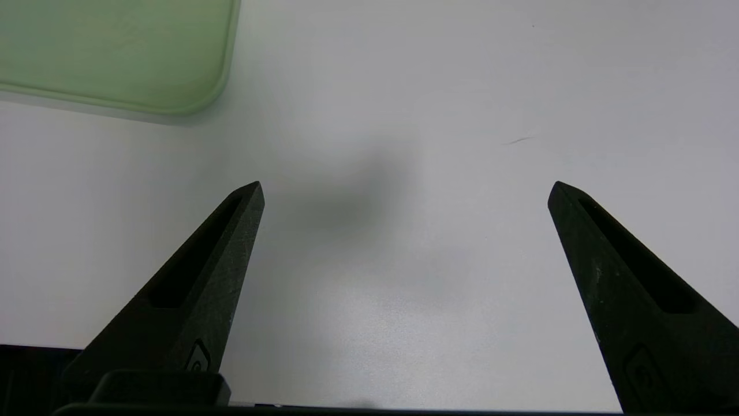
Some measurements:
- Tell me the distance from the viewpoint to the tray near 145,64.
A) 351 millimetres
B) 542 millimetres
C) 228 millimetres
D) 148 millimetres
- C)
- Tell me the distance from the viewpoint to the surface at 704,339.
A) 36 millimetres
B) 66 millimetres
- B)
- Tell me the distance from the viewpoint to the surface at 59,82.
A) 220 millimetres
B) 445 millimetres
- A)
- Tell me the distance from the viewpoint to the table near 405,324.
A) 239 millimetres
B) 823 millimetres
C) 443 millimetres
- A)
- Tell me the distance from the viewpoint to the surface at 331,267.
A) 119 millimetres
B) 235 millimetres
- B)
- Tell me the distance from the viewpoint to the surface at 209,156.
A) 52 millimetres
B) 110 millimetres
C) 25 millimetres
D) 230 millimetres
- D)
